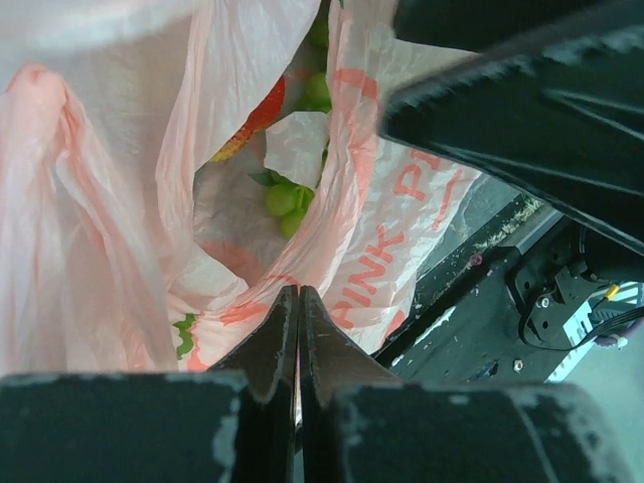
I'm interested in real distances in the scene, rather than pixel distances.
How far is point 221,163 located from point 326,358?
184 mm

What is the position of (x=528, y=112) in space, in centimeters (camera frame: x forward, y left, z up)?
(9.4, -4.4, 2.8)

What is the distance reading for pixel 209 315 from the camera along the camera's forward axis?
187mm

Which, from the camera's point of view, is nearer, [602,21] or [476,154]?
[602,21]

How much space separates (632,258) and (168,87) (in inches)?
13.84

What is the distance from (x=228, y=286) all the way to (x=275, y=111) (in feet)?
0.351

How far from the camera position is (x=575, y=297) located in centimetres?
37.3

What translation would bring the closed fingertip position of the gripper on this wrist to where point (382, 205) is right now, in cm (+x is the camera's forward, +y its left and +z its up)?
(5.4, -3.6, 3.5)

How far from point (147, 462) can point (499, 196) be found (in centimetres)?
35.3

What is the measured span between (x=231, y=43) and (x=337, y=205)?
3.02 inches

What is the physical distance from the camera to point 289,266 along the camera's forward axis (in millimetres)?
201

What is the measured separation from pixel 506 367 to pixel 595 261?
11.5cm

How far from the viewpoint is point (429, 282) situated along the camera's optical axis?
325 millimetres

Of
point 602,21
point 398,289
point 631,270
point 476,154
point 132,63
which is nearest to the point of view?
point 602,21

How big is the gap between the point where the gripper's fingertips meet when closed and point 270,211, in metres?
0.118

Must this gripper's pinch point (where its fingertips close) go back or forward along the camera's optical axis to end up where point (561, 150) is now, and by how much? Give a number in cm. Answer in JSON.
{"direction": "back", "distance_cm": 4.8}

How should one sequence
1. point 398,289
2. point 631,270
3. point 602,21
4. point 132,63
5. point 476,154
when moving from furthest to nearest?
point 631,270
point 398,289
point 132,63
point 476,154
point 602,21

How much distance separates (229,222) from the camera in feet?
0.817

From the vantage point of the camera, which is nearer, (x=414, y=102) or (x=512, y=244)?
(x=414, y=102)

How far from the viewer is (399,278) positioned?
19.8cm

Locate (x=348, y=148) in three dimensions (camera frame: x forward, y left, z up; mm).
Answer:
(184, -11, 39)

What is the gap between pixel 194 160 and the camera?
0.151 meters

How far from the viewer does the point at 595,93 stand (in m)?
0.088

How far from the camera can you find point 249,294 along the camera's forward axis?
197 mm

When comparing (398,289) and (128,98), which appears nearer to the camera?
(128,98)

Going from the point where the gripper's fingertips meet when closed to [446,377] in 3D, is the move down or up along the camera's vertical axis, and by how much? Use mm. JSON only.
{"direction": "down", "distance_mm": 82}

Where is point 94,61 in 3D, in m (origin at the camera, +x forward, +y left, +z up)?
(0.148, 0.079, 0.063)
